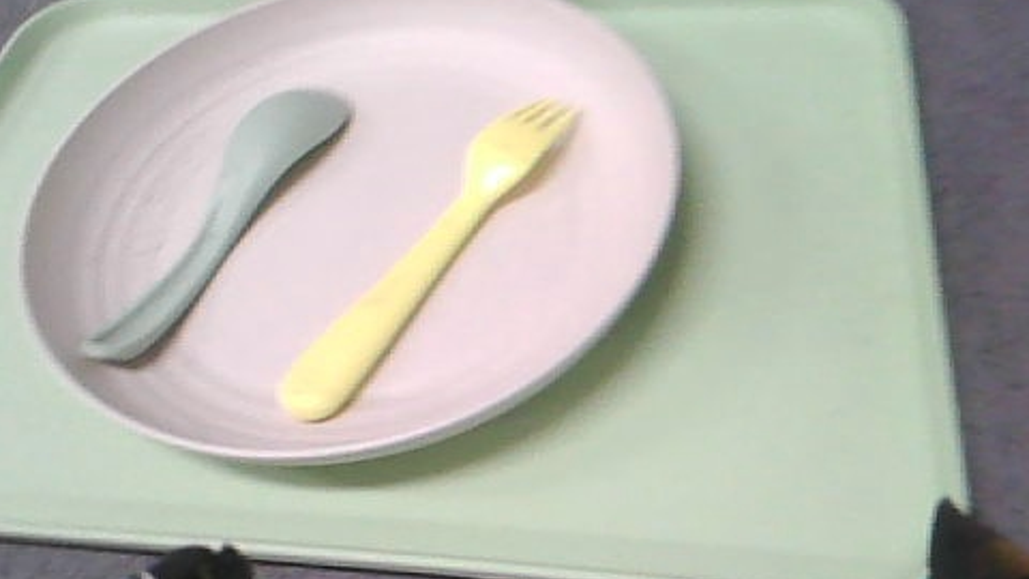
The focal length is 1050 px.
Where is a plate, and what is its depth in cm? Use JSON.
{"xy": [429, 50], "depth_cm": 42.4}
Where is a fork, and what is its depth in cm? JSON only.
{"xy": [515, 144], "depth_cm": 38.0}
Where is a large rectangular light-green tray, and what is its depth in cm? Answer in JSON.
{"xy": [753, 444], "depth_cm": 31.1}
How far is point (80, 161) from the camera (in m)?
0.387
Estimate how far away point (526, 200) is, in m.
0.379
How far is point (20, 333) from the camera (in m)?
0.374
